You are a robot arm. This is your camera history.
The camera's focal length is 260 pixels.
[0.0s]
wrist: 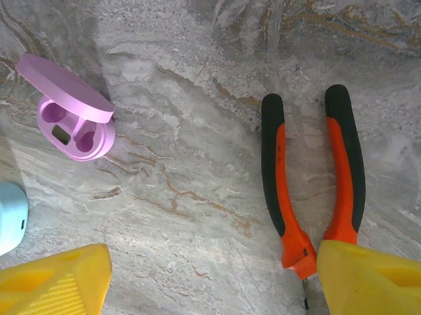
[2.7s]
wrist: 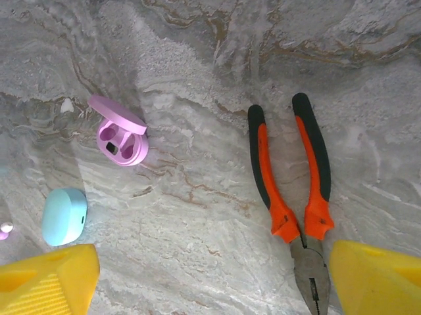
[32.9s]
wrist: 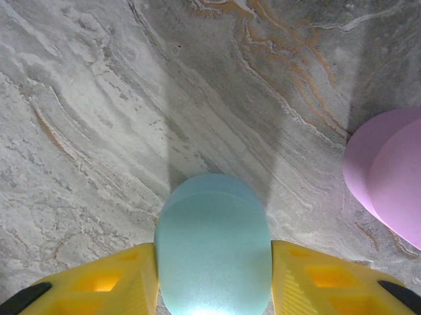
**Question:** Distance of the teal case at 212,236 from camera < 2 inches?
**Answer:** no

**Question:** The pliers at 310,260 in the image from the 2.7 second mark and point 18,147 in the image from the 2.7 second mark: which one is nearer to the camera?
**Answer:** the pliers at 310,260 in the image from the 2.7 second mark

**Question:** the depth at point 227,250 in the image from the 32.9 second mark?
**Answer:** 3.3 inches

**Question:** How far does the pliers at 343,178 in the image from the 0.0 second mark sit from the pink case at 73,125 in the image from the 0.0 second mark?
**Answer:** 6.7 inches

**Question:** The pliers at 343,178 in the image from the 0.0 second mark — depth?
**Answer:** 5.5 inches

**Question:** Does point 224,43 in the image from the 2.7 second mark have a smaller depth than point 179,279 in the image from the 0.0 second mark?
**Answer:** no

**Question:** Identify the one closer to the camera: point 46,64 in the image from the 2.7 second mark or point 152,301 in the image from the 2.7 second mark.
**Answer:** point 152,301 in the image from the 2.7 second mark

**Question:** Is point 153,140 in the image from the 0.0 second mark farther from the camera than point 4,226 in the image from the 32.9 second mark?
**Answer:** yes

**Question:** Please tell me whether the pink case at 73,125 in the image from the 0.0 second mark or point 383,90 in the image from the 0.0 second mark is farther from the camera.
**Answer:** the pink case at 73,125 in the image from the 0.0 second mark

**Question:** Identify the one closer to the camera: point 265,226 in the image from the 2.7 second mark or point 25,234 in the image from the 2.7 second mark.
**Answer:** point 265,226 in the image from the 2.7 second mark

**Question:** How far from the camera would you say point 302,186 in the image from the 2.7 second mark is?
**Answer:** 7.9 inches

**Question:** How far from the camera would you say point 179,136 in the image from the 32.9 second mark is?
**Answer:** 3.9 inches

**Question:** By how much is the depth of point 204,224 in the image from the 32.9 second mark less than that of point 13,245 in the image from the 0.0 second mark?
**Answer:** 4.7 inches

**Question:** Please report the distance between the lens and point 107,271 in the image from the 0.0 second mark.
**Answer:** 3.6 inches

